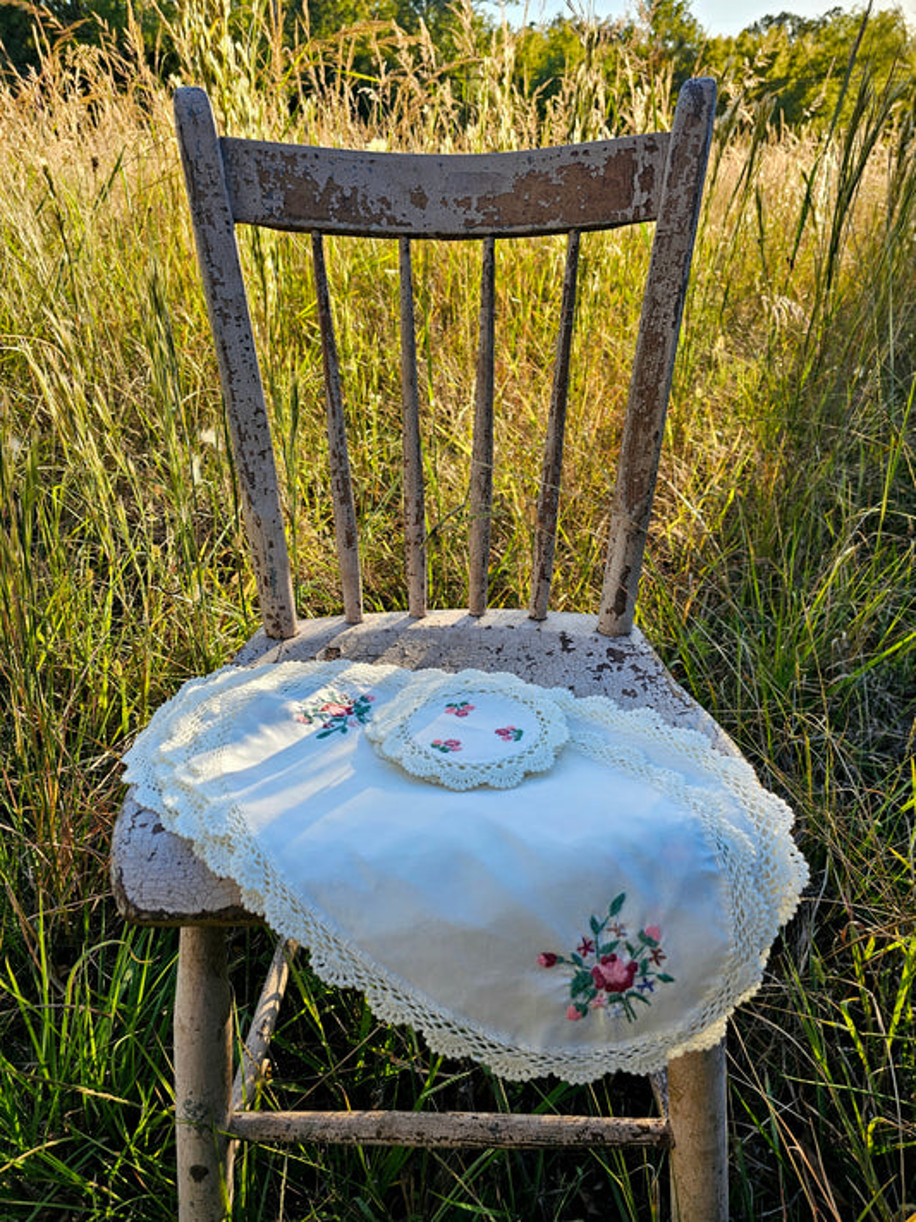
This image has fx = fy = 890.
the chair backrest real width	34.9 cm.
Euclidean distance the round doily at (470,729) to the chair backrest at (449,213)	39.8 cm.
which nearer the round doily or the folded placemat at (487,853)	The folded placemat.
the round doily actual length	12.9 cm.
